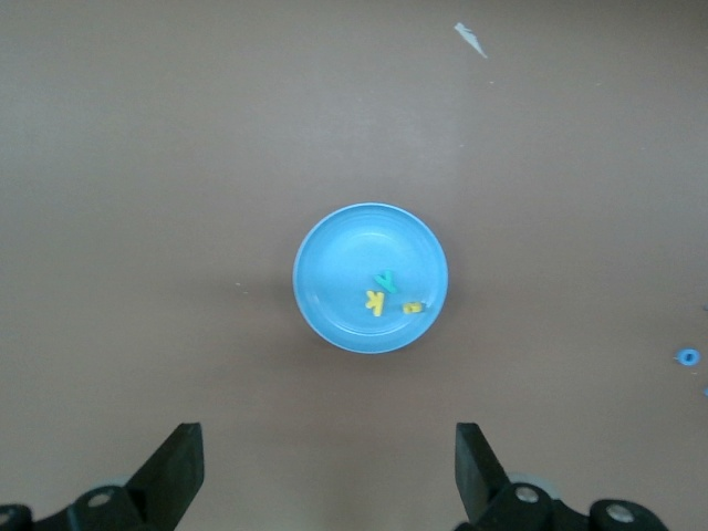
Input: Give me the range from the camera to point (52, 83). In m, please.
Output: 0.540
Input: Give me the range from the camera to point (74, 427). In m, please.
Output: 0.618
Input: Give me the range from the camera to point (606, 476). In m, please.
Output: 0.623
